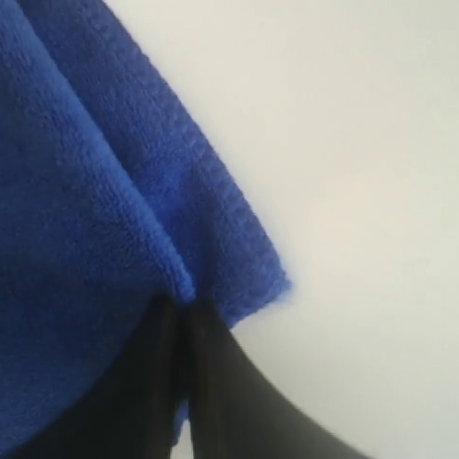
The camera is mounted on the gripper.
After going 2 inches forward, am I still short of the blue towel located at (19, 220)? -> no
Tell me the sideways distance I'd have to cover to line up with the blue towel located at (19, 220). -> 1.7 inches left
How far above or below the gripper's pointing line does the blue towel located at (19, 220) sit in the in-hand camera? -> 1.0 inches up
